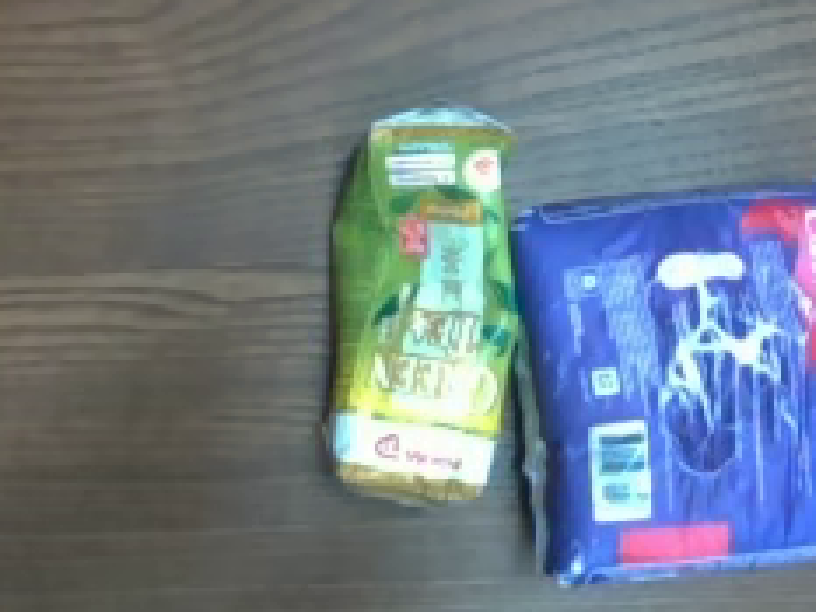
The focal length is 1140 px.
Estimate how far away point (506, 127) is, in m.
0.441
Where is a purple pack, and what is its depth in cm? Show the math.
Pixel: (712, 459)
Edges: (687, 195), (724, 568)
Apparent size = sqrt((724 - 687)^2 + (568 - 195)^2) = 375 px
Real size ≈ 12.6 cm
Depth = focal length * real size / apparent size = 1140 * 12.6 / 375 = 38.3 cm
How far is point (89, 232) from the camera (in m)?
0.432
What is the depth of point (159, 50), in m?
0.436
